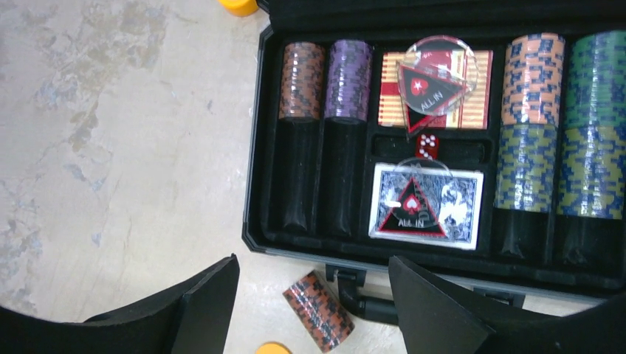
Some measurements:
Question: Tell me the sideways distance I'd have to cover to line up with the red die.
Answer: right 98 mm

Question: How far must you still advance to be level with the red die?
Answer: 139 mm

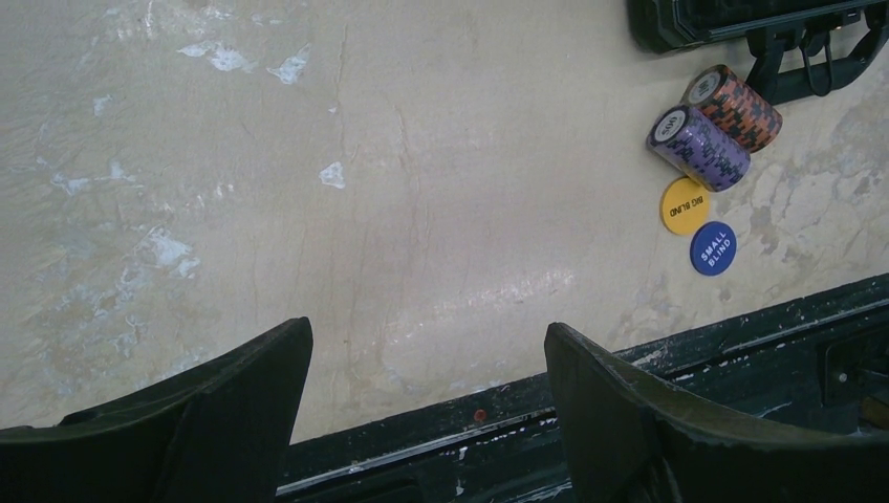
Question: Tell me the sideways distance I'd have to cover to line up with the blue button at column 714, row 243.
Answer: right 238 mm

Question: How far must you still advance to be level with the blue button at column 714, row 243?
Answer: 188 mm

